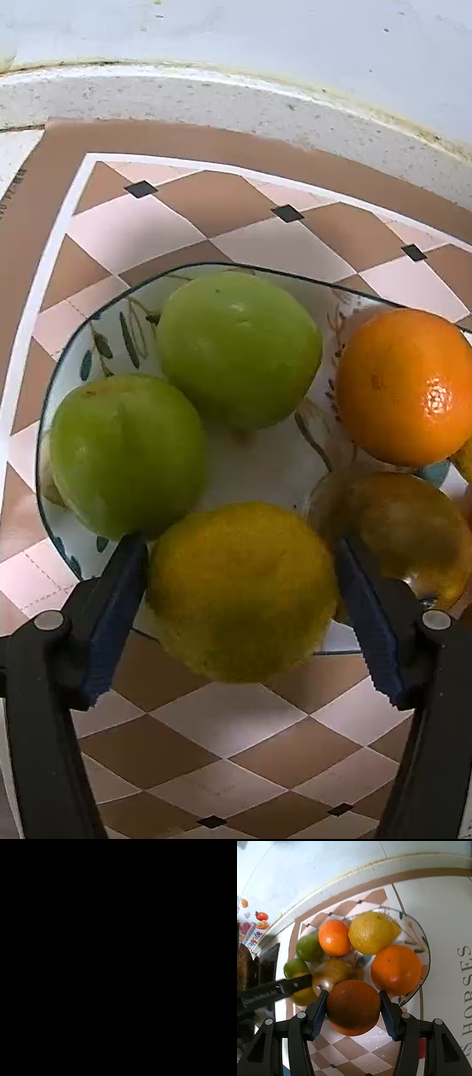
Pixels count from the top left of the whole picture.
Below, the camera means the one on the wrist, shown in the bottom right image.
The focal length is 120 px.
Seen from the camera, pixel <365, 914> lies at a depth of 14.2 centimetres.
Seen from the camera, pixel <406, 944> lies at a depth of 15.9 centimetres.
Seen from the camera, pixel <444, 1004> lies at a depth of 11.9 centimetres.
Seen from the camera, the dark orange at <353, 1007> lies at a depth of 8.4 centimetres.
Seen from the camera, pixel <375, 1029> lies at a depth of 15.6 centimetres.
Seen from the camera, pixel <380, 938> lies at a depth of 13.7 centimetres.
